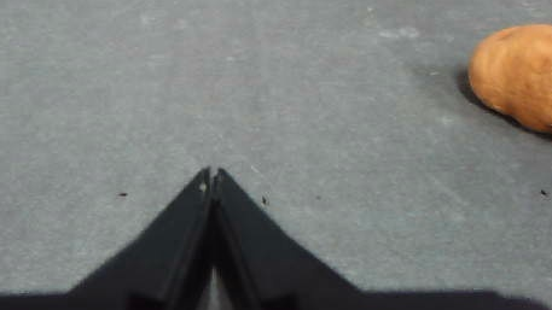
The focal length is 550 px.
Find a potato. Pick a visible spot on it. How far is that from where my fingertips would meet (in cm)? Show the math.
Where the fingertips would meet: pixel (211, 187), depth ~ 13.3 cm
Potato: pixel (533, 81), depth ~ 30.7 cm
Ahead = object depth - fingertip depth = 30.7 - 13.3 = 17.4 cm
Right of the fingertips ~ 17.9 cm
Down from the fingertips ~ -2.4 cm
Distance = sqrt(ahead**2 + right**2 + down**2) = sqrt(17.4**2 + 17.9**2 + (-2.4)**2) = 25.1 cm
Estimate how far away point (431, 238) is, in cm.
25.7
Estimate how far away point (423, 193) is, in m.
0.28
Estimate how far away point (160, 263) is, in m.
0.09
